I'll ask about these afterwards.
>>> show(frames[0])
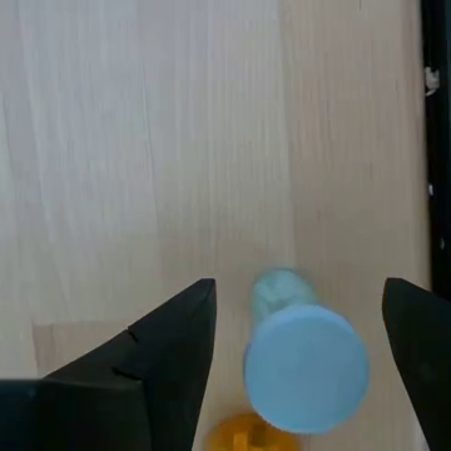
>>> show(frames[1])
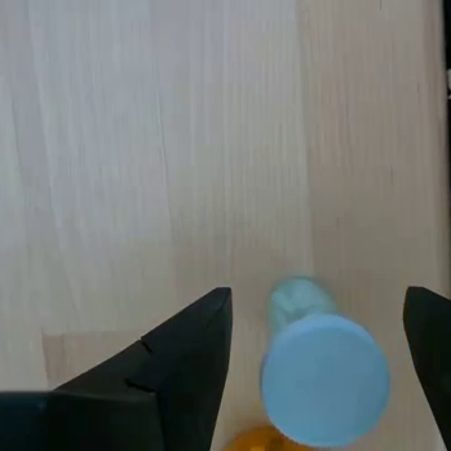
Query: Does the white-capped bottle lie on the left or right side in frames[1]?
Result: right
